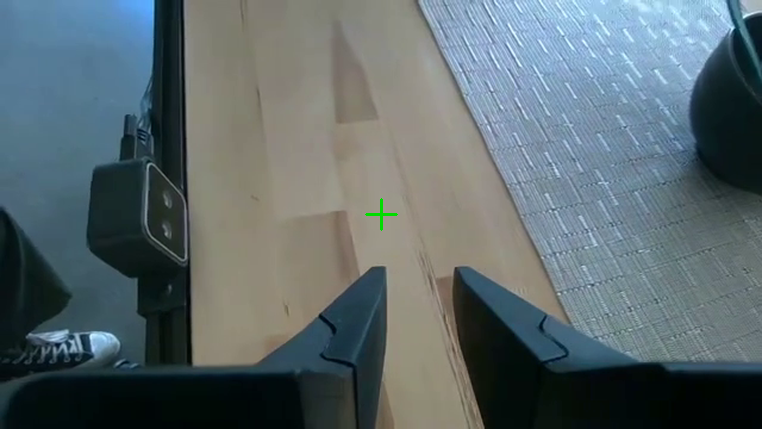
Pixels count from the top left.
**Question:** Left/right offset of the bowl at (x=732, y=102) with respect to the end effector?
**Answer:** 8.3 inches right

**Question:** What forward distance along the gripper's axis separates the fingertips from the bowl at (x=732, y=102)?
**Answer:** 6.3 inches

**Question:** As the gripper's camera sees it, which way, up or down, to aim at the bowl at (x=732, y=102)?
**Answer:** Up

